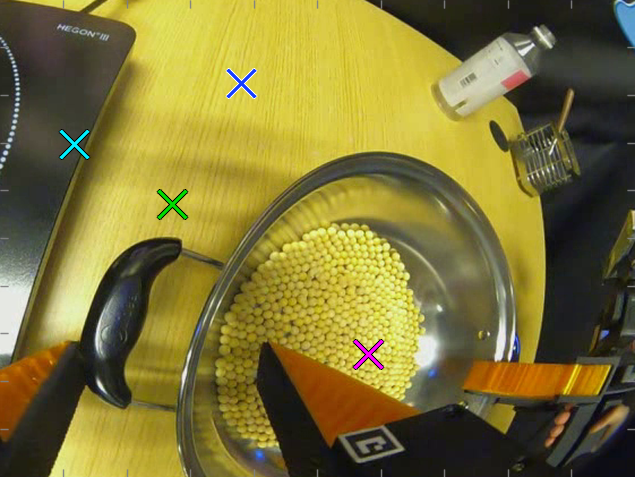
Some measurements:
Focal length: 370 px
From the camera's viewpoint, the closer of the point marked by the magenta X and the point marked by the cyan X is the point marked by the cyan X.
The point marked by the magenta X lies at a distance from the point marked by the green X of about 19.0 centimeters.
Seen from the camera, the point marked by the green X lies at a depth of 21.2 centimeters.
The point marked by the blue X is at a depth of 26.7 centimeters.
